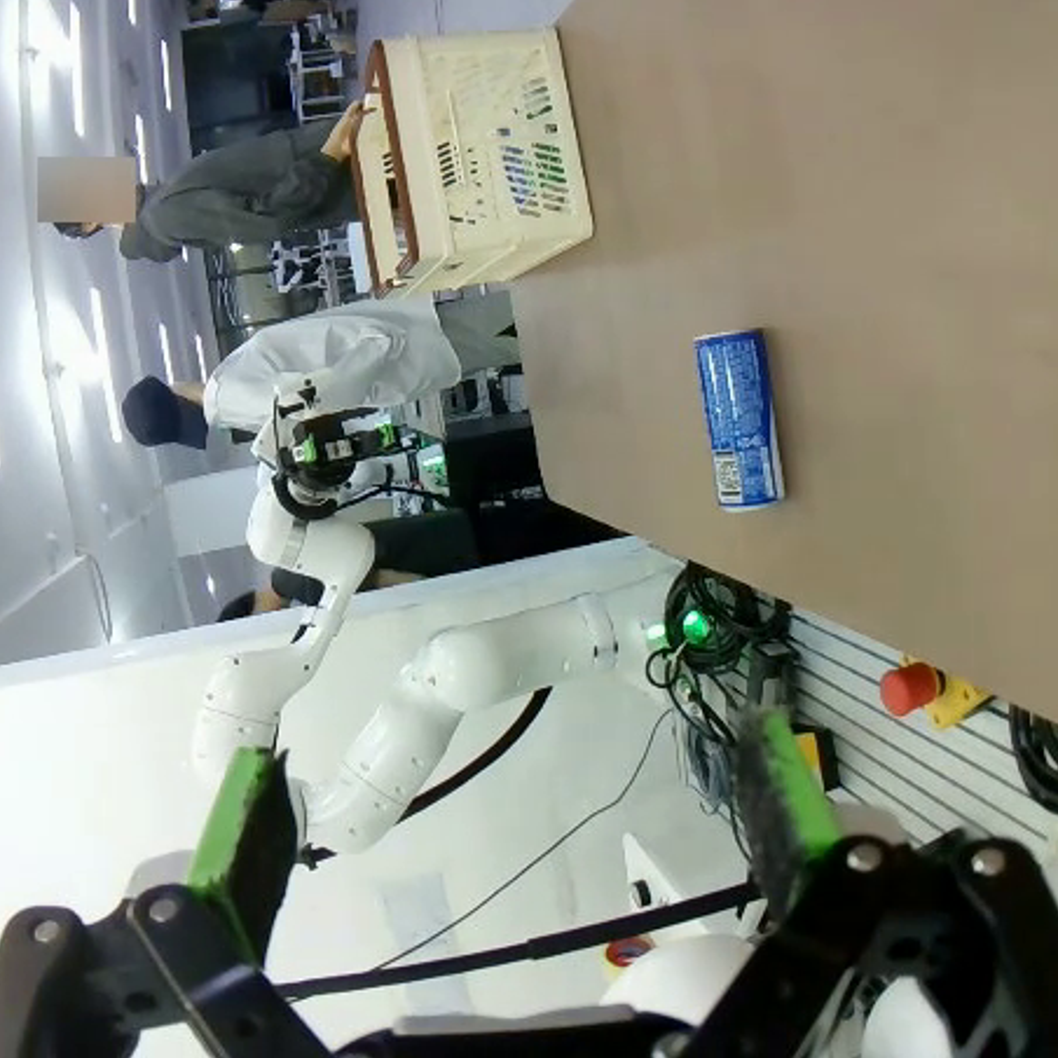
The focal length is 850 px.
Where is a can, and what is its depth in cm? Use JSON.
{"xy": [736, 417], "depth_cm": 61.6}
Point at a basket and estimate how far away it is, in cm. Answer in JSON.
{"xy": [481, 127], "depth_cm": 84.3}
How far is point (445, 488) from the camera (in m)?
2.647
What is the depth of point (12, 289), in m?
3.009
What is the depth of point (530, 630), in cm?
110.7
